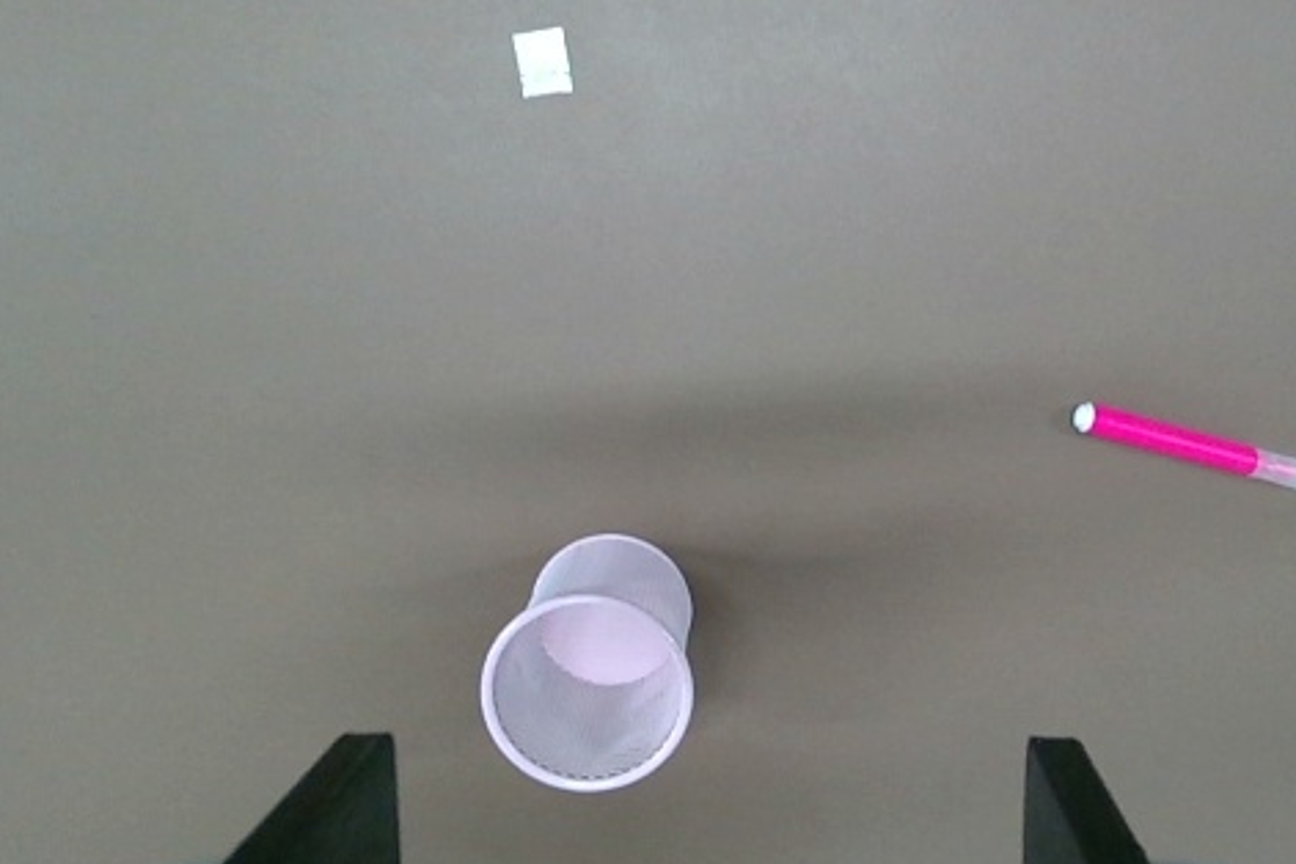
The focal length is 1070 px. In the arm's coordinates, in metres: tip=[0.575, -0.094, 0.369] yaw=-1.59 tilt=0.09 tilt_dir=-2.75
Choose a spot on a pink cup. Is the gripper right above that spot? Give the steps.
Pink cup: pixel (587, 667)
Where the gripper would land: (733, 356)
Error right in the image ≈ -0.079 m
Error up in the image ≈ -0.156 m
Image right, in the arm's axes = (cos(yaw), sin(yaw)) = (cos(-1.59), sin(-1.59)) = (-0.019, -1.000)
Image up, in the arm's axes = (-sin(yaw), cos(yaw)) = (1.000, -0.019)
Move = error right × image right + error up × image up = -0.079 × (-0.019, -1.000) + (-0.156) × (1.000, -0.019) = (-0.154, 0.082) m
Goal = tip + move = (0.575, -0.094) + (-0.154, 0.082) = (0.421, -0.012) m
Distance to move = √((-0.154)² + 0.082²) = 0.174 m
Lined up (within 0.02 m)? 0.174 ≥ 0.02, so no
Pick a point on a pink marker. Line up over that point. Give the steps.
Pink marker: pixel (1198, 444)
Where the gripper would land: (733, 356)
Error right in the image ≈ 0.233 m
Error up in the image ≈ -0.051 m
Image right, in the arm's axes = (cos(yaw), sin(yaw)) = (cos(-1.59), sin(-1.59)) = (-0.019, -1.000)
Image up, in the arm's axes = (-sin(yaw), cos(yaw)) = (1.000, -0.019)
Move = error right × image right + error up × image up = 0.233 × (-0.019, -1.000) + (-0.051) × (1.000, -0.019) = (-0.055, -0.232) m
Goal = tip + move = (0.575, -0.094) + (-0.055, -0.232) = (0.520, -0.326) m
Distance to move = √((-0.055)² + (-0.232)²) = 0.238 m
Already lined up (within 0.02 m)? 0.238 ≥ 0.02, so no
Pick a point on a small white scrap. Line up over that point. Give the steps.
Small white scrap: pixel (543, 64)
Where the gripper would land: (733, 356)
Error right in the image ≈ -0.087 m
Error up in the image ≈ 0.142 m
Image right, in the arm's axes = (cos(yaw), sin(yaw)) = (cos(-1.59), sin(-1.59)) = (-0.019, -1.000)
Image up, in the arm's axes = (-sin(yaw), cos(yaw)) = (1.000, -0.019)
Move = error right × image right + error up × image up = -0.087 × (-0.019, -1.000) + 0.142 × (1.000, -0.019) = (0.144, 0.084) m
Goal = tip + move = (0.575, -0.094) + (0.144, 0.084) = (0.719, -0.010) m
Distance to move = √(0.144² + 0.084²) = 0.167 m
Already lined up (within 0.02 m)? 0.167 ≥ 0.02, so no
